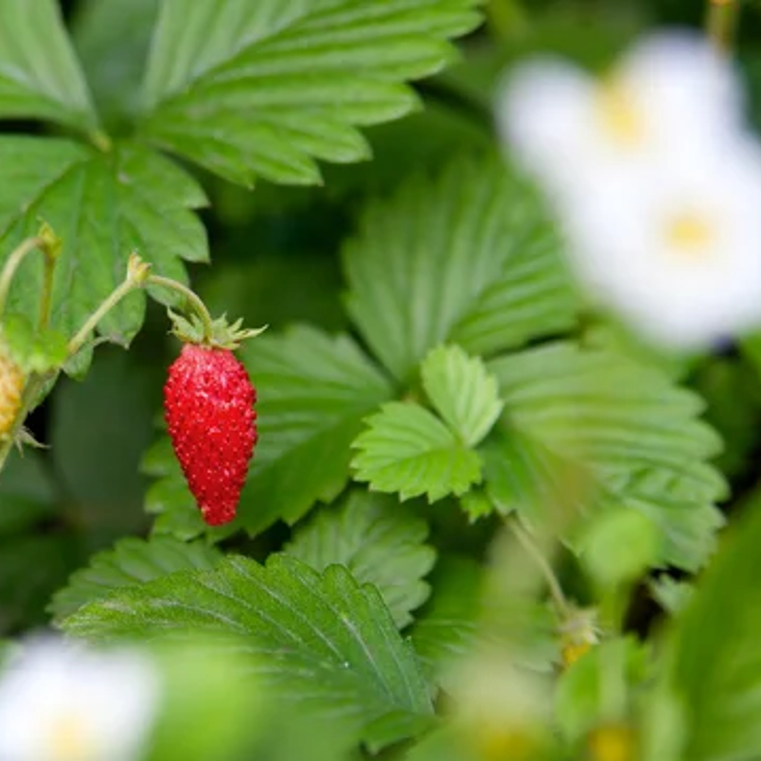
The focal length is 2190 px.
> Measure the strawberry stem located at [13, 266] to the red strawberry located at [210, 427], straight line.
around 2.9 cm
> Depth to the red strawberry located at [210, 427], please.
around 21.0 cm
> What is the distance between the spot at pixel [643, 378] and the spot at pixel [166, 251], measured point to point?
around 5.3 cm
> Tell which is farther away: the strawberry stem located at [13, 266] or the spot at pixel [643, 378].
the spot at pixel [643, 378]
